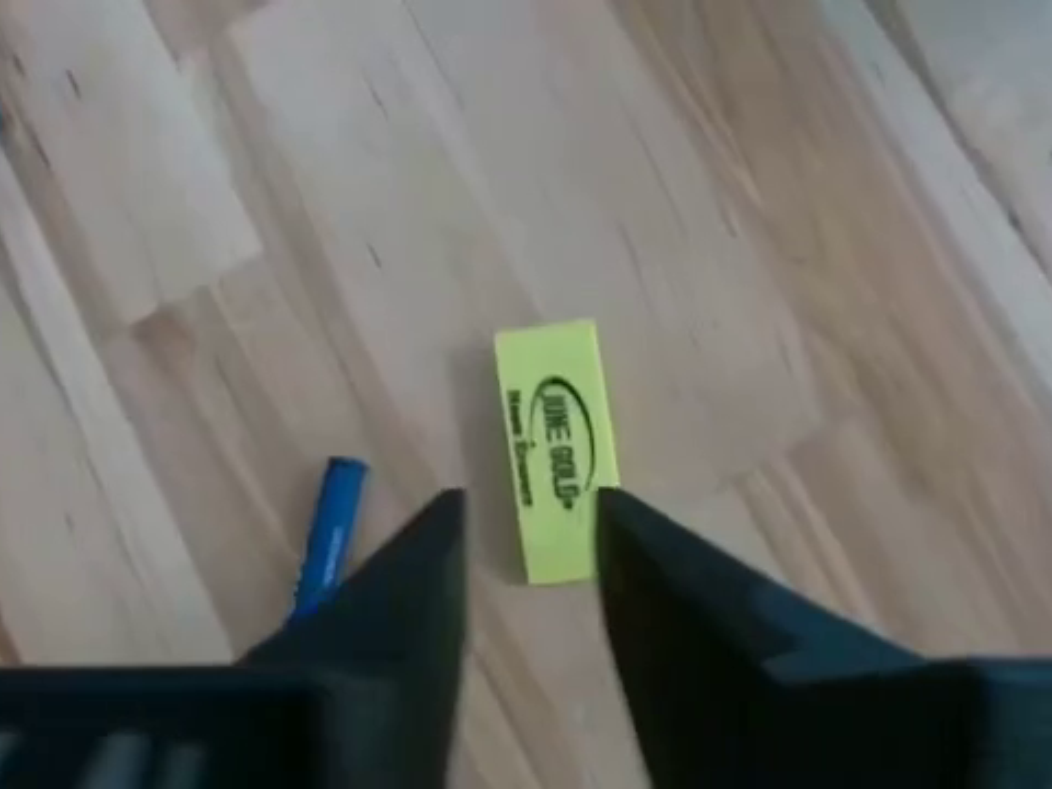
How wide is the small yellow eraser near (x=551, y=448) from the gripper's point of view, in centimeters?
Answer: 2.0 cm
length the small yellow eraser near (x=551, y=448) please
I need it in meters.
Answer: 0.049 m
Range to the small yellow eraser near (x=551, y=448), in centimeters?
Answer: 13.6 cm
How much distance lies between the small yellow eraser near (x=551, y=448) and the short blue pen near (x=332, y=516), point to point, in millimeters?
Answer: 46 mm
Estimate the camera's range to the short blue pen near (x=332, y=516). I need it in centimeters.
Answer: 14.2 cm
